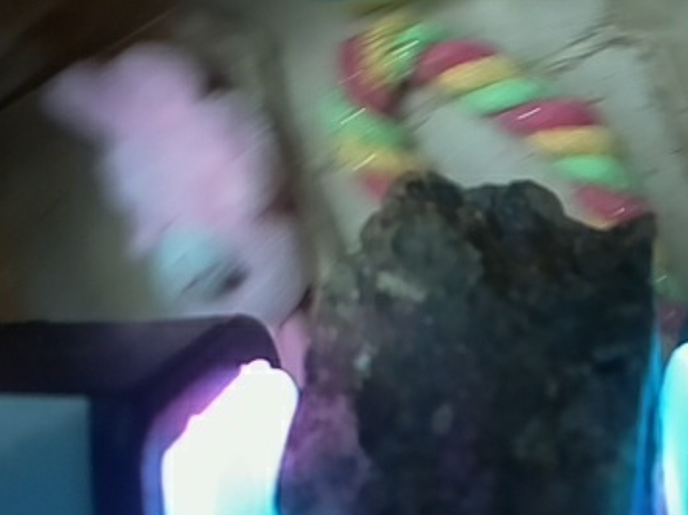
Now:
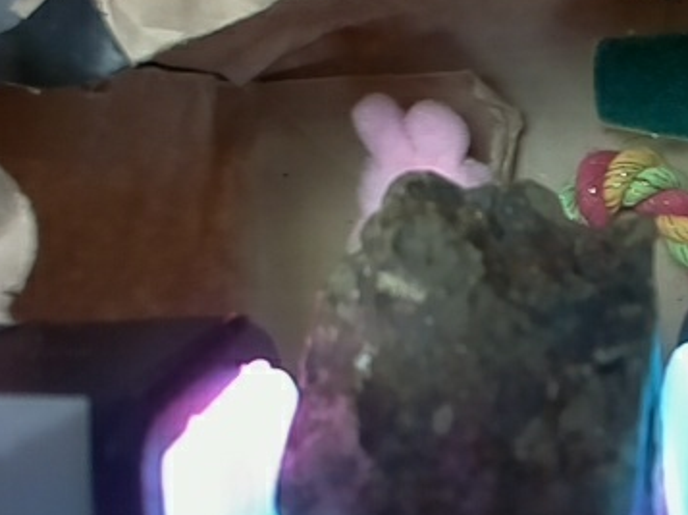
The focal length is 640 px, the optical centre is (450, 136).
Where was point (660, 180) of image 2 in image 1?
[424, 35]
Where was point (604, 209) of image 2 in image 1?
[374, 91]
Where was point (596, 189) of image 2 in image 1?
[359, 72]
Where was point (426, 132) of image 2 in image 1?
[145, 77]
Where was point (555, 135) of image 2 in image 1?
[312, 41]
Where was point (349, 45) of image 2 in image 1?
[56, 38]
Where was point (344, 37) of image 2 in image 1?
[45, 32]
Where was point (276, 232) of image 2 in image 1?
[62, 275]
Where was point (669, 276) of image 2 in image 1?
[480, 134]
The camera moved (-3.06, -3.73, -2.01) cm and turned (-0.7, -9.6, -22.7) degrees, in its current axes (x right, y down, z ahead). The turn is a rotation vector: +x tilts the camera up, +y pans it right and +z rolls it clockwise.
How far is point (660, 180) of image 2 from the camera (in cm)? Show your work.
In image 1: (424, 35)
Lens distortion: small
With the camera's turn undone = (424, 35) rotated by (0.7, 9.6, 22.7) degrees = (572, 45)
Parallax in y = 45 − 180 = -135 px
Pixels from centre = 45 − 136 = -91 px
Depth = (focal length × move down − pixels from centre × move ahead) ÷ parallax = (640 × (-3.73) − (-91) × (-2.01)) ÷ (-135) = (-2387.2 − 182.91) ÷ (-135) = -2570.11 ÷ (-135) = 19.0 cm
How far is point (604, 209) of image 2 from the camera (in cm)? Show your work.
In image 1: (374, 91)
Lens distortion: small
With the camera's turn undone = (374, 91) rotated by (0.7, 9.6, 22.7) degrees = (504, 79)
Parallax in y = 79 − 209 = -130 px
Pixels from centre = 79 − 136 = -57 px
Depth = (focal length × move down − pixels from centre × move ahead) ÷ parallax = (640 × (-3.73) − (-57) × (-2.01)) ÷ (-130) = (-2387.2 − 114.57) ÷ (-130) = -2501.77 ÷ (-130) = 19.2 cm
